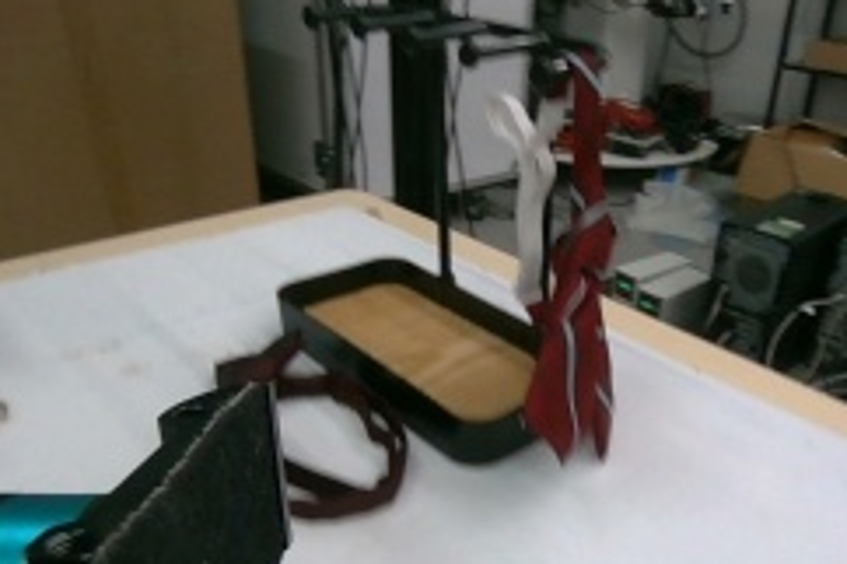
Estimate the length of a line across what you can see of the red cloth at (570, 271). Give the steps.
Physical span ~ 17.2 cm
Edge pixels: (567, 457), (575, 58)
Apparent span = sqrt((575 - 567)**2 + (457 - 58)**2) = 399 px
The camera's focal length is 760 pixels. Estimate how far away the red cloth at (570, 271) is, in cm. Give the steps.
Depth = focal length * physical span / apparent span = 760 * 17.2 / 399 = 32.8 cm
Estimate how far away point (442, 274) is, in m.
0.503
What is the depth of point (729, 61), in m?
3.210
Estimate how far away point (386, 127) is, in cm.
158.2
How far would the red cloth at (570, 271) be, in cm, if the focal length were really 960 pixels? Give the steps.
Depth = focal length * physical span / apparent span = 960 * 17.2 / 399 = 41.4 cm
